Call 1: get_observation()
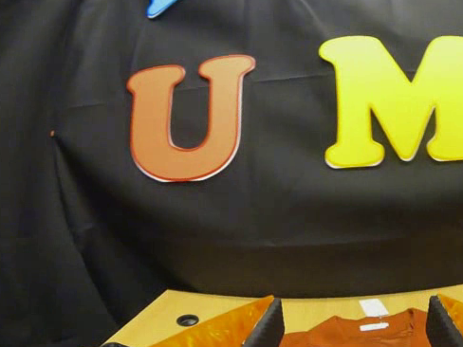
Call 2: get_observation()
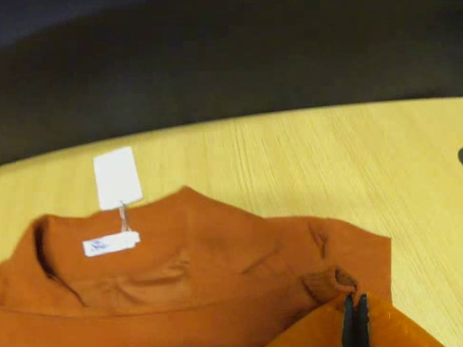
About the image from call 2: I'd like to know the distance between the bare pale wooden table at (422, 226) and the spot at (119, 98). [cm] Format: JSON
{"answer_cm": 33.0}
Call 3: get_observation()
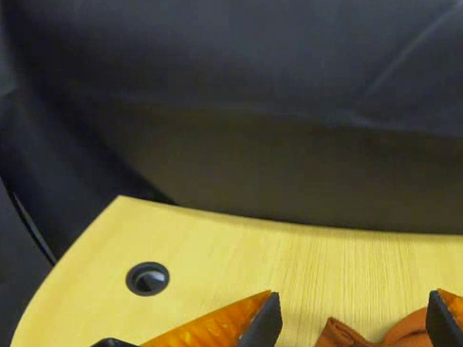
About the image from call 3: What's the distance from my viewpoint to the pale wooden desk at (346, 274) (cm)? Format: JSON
{"answer_cm": 32.1}
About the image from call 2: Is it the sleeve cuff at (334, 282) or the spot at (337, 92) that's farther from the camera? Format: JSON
{"answer": "spot at (337, 92)"}
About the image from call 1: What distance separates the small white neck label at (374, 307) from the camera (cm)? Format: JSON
{"answer_cm": 52.1}
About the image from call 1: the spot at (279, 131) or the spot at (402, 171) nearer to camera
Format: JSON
{"answer": "spot at (402, 171)"}
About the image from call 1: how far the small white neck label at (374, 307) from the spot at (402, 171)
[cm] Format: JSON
{"answer_cm": 33.0}
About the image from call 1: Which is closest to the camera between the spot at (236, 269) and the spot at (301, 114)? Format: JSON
{"answer": "spot at (301, 114)"}
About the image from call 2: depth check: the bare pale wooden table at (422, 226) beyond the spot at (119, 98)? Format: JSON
{"answer": false}
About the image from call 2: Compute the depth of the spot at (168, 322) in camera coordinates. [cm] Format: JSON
{"answer_cm": 20.2}
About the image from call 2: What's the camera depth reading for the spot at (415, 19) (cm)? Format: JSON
{"answer_cm": 23.3}
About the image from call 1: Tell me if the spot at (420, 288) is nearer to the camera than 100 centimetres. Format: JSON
{"answer": true}
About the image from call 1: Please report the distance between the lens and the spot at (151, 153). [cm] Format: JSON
{"answer_cm": 69.1}
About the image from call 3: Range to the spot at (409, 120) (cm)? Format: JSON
{"answer_cm": 22.3}
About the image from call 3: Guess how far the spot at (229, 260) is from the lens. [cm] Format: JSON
{"answer_cm": 37.4}
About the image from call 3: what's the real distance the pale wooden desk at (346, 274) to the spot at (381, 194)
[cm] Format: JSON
{"answer_cm": 11.9}
